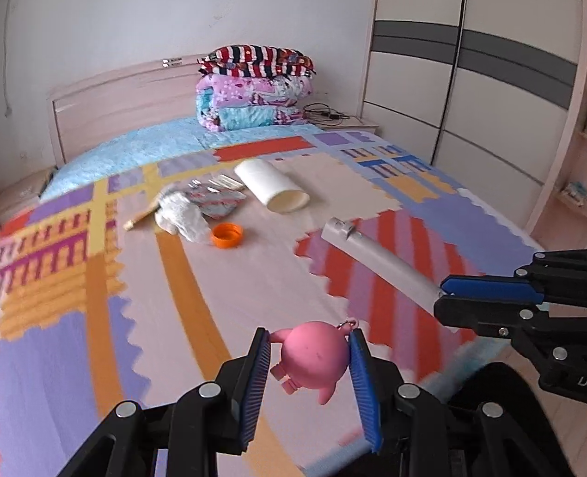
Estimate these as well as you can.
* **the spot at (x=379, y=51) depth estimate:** 1.92 m
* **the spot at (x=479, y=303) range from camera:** 0.11 m
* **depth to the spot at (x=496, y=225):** 0.36 m
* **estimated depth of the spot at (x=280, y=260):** 0.27 m
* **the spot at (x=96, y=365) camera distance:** 0.17 m
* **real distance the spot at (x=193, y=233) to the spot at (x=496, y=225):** 0.42 m
